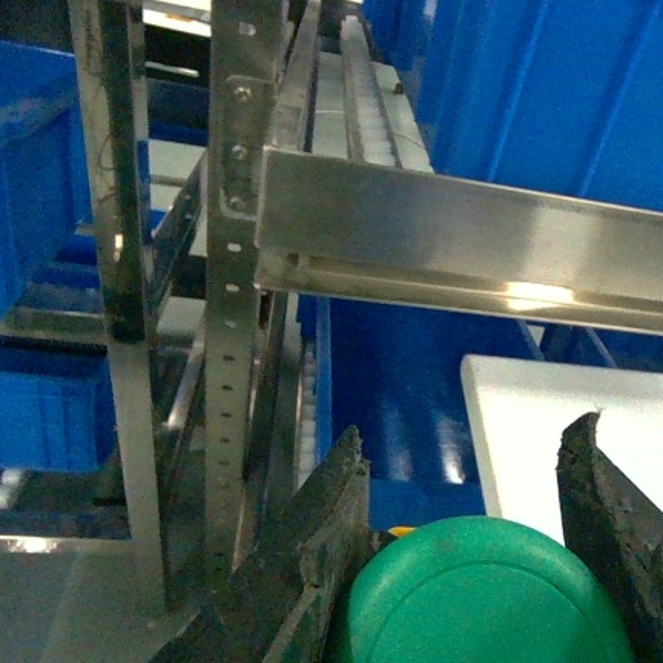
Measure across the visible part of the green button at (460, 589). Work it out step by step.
Actual size ≈ 3.1 cm
Endpoints: (350, 589), (602, 589)
Apparent size = 602 - 350 = 252 px
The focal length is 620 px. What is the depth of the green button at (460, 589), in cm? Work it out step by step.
Depth = focal length · actual size / apparent size = 620 · 3.1 / 252 = 7.6 cm
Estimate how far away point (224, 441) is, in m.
0.752
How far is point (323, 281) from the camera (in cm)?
43.8
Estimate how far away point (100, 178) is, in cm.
46.9
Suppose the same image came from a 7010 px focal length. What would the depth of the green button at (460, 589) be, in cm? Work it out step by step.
Depth = focal length · actual size / apparent size = 7010 · 3.1 / 252 = 86.2 cm
